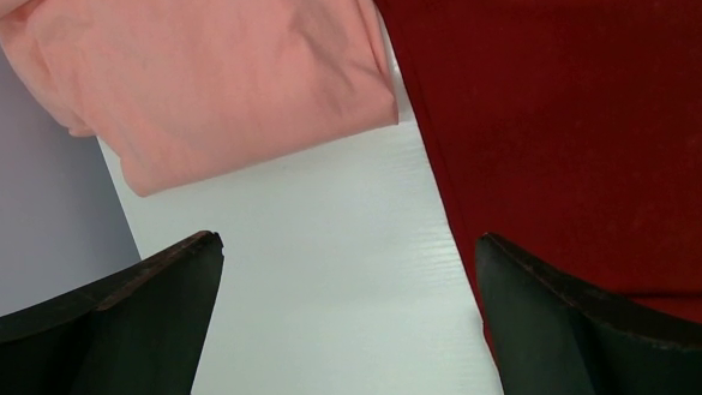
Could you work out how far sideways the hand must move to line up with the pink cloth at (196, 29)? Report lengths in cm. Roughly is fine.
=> Left 9cm.
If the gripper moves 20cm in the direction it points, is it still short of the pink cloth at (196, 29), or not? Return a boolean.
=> False
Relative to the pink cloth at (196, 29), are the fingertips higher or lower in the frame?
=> Lower.
